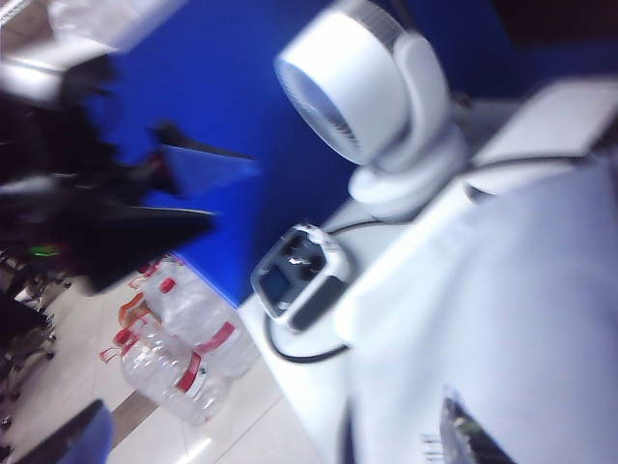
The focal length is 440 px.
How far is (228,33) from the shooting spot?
26.23 inches

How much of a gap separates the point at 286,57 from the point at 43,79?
416mm

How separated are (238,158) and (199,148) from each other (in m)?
0.033

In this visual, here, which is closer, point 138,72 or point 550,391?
point 550,391

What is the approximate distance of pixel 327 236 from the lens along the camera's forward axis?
2.369 feet

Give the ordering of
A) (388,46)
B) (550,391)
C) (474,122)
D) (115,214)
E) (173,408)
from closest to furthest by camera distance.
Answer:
(550,391) < (115,214) < (388,46) < (474,122) < (173,408)

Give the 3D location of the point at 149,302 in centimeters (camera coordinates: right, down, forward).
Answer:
(-76.5, 33.0, 203.8)

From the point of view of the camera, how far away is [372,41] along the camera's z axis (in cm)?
58.0

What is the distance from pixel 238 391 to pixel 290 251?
153.6 centimetres

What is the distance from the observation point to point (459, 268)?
298 mm

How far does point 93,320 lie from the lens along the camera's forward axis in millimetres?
3780

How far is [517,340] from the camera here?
0.235 meters

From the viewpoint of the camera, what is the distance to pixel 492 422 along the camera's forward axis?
0.231 m

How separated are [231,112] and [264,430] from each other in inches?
58.38

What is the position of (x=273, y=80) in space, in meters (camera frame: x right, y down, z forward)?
(-0.066, -0.244, 0.716)

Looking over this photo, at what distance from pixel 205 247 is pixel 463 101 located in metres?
0.548

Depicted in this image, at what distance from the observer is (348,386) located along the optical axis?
0.544 meters

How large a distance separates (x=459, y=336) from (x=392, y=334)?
6.3 centimetres

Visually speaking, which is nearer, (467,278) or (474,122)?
(467,278)

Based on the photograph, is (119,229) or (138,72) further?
(138,72)

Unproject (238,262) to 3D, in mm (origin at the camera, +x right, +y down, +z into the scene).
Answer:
(-134, 56, 776)

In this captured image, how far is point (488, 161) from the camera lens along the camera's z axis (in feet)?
2.006

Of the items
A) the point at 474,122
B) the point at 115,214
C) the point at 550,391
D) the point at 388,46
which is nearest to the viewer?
the point at 550,391
